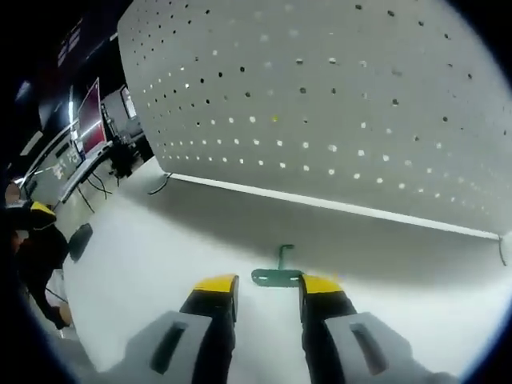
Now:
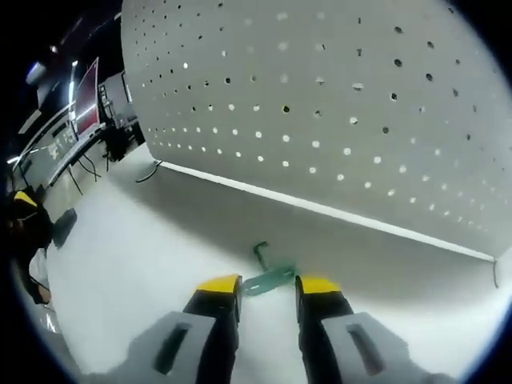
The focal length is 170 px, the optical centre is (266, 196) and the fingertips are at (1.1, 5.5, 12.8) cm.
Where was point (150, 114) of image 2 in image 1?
[157, 130]
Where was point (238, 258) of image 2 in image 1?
[257, 255]
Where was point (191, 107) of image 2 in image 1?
[196, 122]
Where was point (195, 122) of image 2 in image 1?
[200, 135]
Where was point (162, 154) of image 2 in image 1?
[171, 167]
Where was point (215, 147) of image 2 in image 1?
[220, 156]
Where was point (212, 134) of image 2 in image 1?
[216, 144]
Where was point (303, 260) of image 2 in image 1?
[315, 255]
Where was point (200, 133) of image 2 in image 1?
[206, 144]
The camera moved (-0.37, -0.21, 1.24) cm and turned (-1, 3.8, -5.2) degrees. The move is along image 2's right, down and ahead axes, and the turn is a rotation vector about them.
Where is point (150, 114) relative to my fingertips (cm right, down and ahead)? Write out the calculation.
In image 1: (157, 130)
Lens distortion: too large to triangulate
Estimated depth ≈ 18.7 cm
Right of the camera ≈ -17.2 cm
Down from the camera ≈ -12.2 cm
Offset = (right, down, depth) − fingertips = (-17.2, -12.2, 18.7) − (1.1, 5.5, 12.8) = (-18.3, -17.7, 5.9) cm
Between the fingers? no
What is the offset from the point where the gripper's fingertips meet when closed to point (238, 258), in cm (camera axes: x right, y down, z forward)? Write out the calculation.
In image 1: (257, 255)
Lens distortion: small
Corrected for the turn = (257, 255) rotated by (1, -3.8, 5.2) degrees = (241, 251)
Disparity in y = 251 − 258 = -7 px, too small to triangulate
Estimated depth ≈ 14.2 cm
Right of the camera ≈ -2.4 cm
Down from the camera ≈ 5.5 cm
Offset = (right, down, depth) − fingertips = (-2.4, 5.5, 14.2) − (1.1, 5.5, 12.8) = (-3.5, 0.0, 1.4) cm
Between the fingers? maybe
